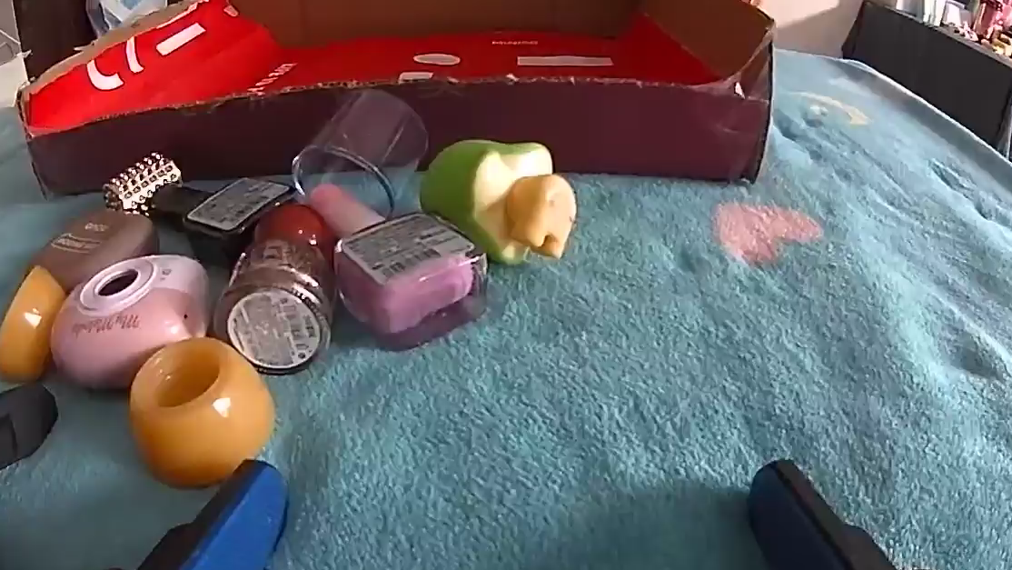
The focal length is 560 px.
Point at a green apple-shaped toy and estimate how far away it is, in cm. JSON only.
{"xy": [498, 193], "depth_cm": 15.4}
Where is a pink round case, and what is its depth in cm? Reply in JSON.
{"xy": [134, 307], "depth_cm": 12.2}
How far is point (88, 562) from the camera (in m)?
0.09
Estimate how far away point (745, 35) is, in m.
0.20
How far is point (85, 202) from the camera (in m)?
0.22
